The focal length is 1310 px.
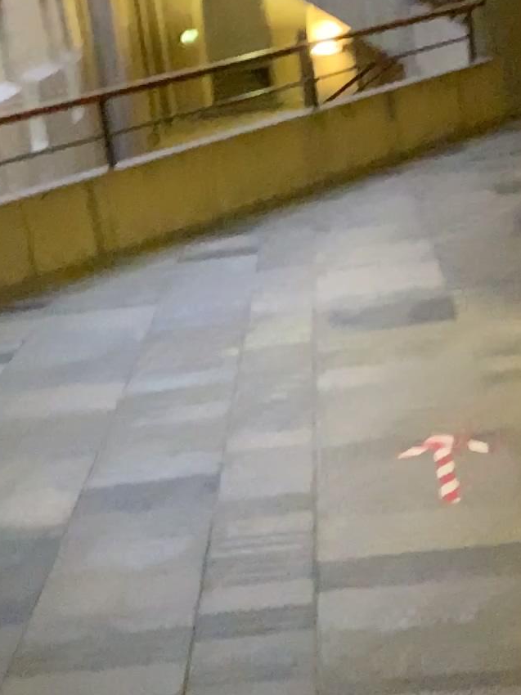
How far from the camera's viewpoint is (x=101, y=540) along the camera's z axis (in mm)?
3816

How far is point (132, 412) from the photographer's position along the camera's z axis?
4.80 m

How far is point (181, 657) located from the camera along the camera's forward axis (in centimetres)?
311

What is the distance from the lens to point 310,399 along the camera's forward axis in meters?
4.64

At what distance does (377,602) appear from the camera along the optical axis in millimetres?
3244

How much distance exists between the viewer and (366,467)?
159 inches
